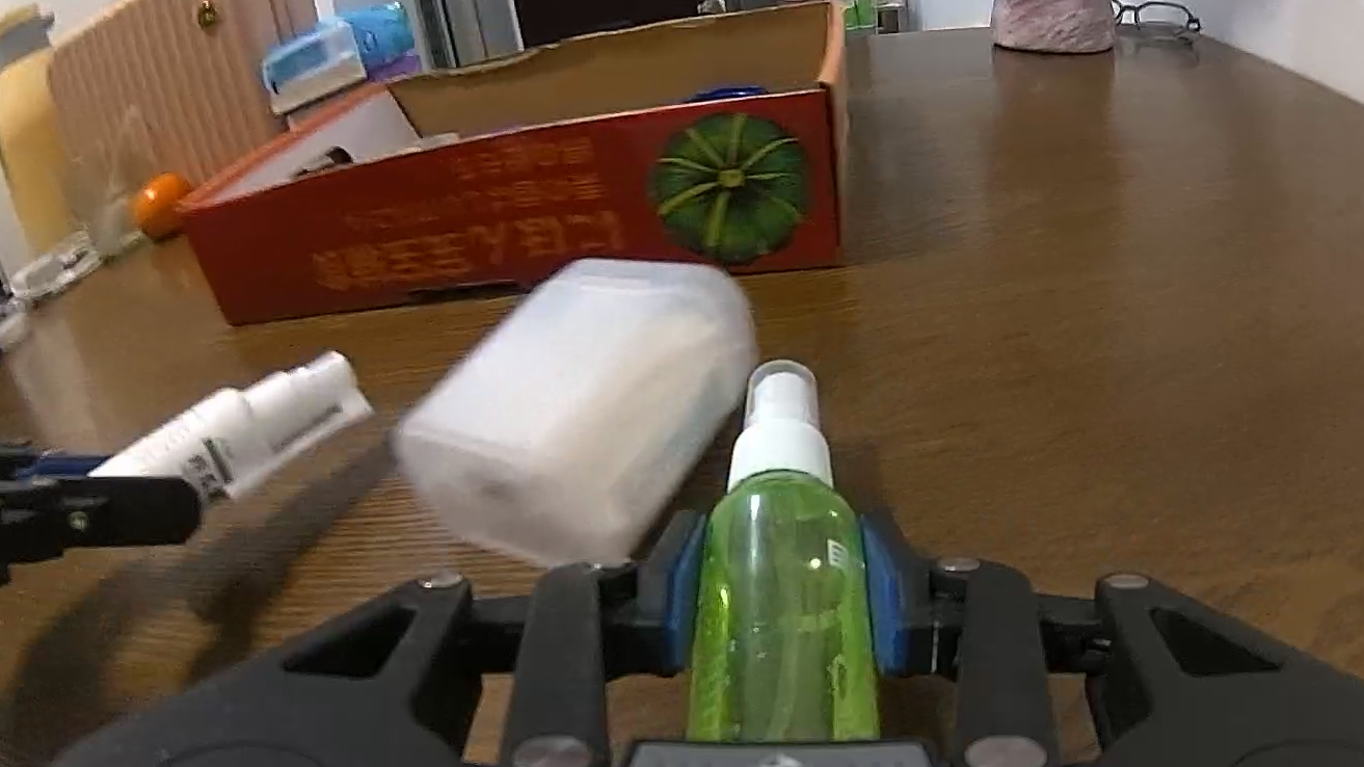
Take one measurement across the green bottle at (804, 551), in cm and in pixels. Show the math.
True span ≈ 2.5 cm
Endpoints: (704, 551), (862, 551)
Apparent span = 862 - 704 = 158 px
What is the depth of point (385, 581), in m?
0.18
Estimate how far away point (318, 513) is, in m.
0.20
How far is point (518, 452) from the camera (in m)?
0.16
